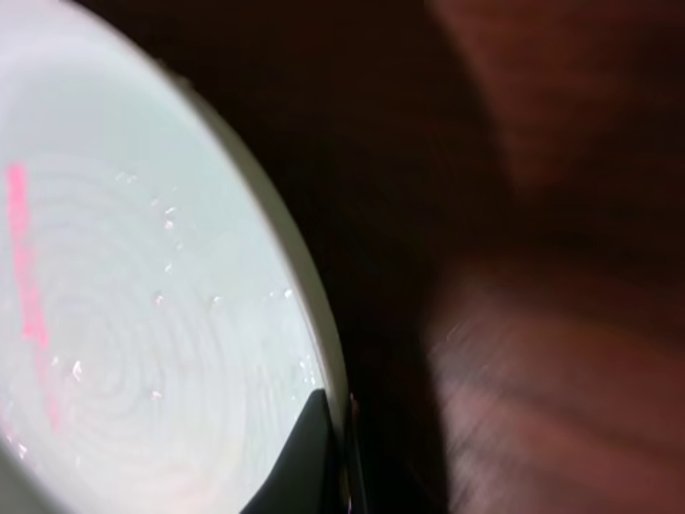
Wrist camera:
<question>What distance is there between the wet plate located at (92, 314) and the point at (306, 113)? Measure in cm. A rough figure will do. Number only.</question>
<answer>9</answer>
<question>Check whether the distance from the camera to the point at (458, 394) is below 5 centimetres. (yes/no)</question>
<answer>no</answer>
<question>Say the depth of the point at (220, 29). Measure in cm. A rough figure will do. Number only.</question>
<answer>13</answer>
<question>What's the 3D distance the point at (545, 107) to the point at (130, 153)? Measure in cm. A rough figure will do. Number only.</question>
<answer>10</answer>
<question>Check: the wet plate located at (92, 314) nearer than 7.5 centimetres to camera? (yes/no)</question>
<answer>no</answer>
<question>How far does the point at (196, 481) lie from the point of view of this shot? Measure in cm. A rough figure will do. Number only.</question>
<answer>13</answer>
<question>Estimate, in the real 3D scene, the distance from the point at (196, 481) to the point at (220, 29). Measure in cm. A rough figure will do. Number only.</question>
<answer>13</answer>
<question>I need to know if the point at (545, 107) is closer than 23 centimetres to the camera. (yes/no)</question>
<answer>yes</answer>
